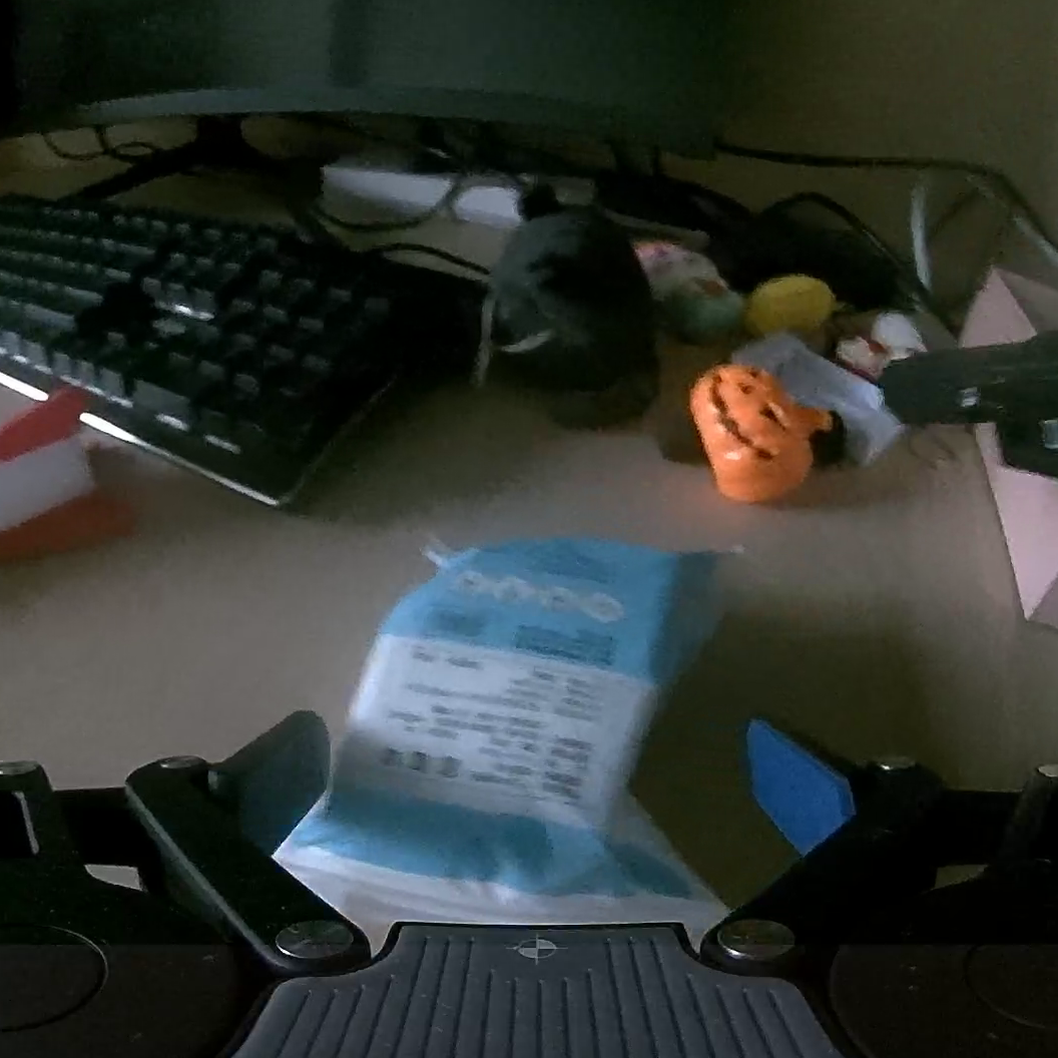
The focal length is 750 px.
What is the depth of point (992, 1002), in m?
0.04
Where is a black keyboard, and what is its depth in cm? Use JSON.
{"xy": [228, 347], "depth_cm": 26.3}
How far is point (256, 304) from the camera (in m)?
0.28
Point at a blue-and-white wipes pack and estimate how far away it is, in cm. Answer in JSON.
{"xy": [501, 712], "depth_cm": 14.9}
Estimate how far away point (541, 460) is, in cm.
27.9
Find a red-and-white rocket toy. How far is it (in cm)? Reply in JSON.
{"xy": [22, 496], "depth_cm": 21.9}
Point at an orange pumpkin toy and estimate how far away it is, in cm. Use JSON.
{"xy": [757, 432], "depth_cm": 25.4}
